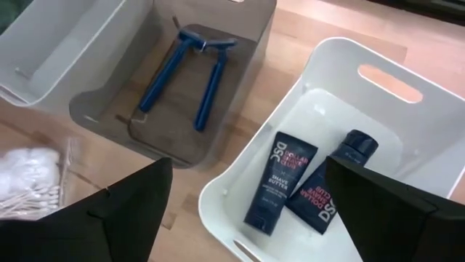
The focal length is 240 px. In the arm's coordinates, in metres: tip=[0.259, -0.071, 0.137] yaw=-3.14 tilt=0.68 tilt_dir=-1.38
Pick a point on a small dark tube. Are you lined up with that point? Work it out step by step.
Small dark tube: at (293, 153)
Where the gripper would land if it went straight down: (262, 188)
Error right in the image ≈ 0.032 m
Error up in the image ≈ 0.037 m
Image right, in the arm's axes = (cos(yaw), sin(yaw)) = (cos(-3.14), sin(-3.14)) = (-1.000, -0.002)
Image up, in the arm's axes = (-sin(yaw), cos(yaw)) = (0.002, -1.000)
Move = error right × image right + error up × image up = 0.032 × (-1.000, -0.002) + 0.037 × (0.002, -1.000) = (-0.032, -0.037) m
Goal = tip + move = (0.259, -0.071) + (-0.032, -0.037) = (0.227, -0.108) m
Length of the move = √((-0.032)² + (-0.037)²) = 0.049 m
Lined up (within 0.02 m)? 0.049 ≥ 0.02, so no
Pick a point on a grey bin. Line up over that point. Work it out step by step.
Grey bin: at (157, 133)
Where the gripper would land if it went straight down: (262, 188)
Error right in the image ≈ -0.122 m
Error up in the image ≈ 0.065 m
Image right, in the arm's axes = (cos(yaw), sin(yaw)) = (cos(-3.14), sin(-3.14)) = (-1.000, -0.002)
Image up, in the arm's axes = (-sin(yaw), cos(yaw)) = (0.002, -1.000)
Move = error right × image right + error up × image up = -0.122 × (-1.000, -0.002) + 0.065 × (0.002, -1.000) = (0.122, -0.065) m
Goal = tip + move = (0.259, -0.071) + (0.122, -0.065) = (0.381, -0.136) m
Length of the move = √(0.122² + (-0.065)²) = 0.138 m
Lined up to begin with (within 0.02 m)? 0.138 ≥ 0.02, so no
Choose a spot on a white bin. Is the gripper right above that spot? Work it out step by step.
White bin: at (335, 102)
Where the gripper would land if it went straight down: (262, 188)
Error right in the image ≈ 0.083 m
Error up in the image ≈ 0.095 m
Image right, in the arm's axes = (cos(yaw), sin(yaw)) = (cos(-3.14), sin(-3.14)) = (-1.000, -0.002)
Image up, in the arm's axes = (-sin(yaw), cos(yaw)) = (0.002, -1.000)
Move = error right × image right + error up × image up = 0.083 × (-1.000, -0.002) + 0.095 × (0.002, -1.000) = (-0.083, -0.095) m
Goal = tip + move = (0.259, -0.071) + (-0.083, -0.095) = (0.176, -0.166) m
Length of the move = √((-0.083)² + (-0.095)²) = 0.126 m
Lined up (within 0.02 m)? 0.126 ≥ 0.02, so no
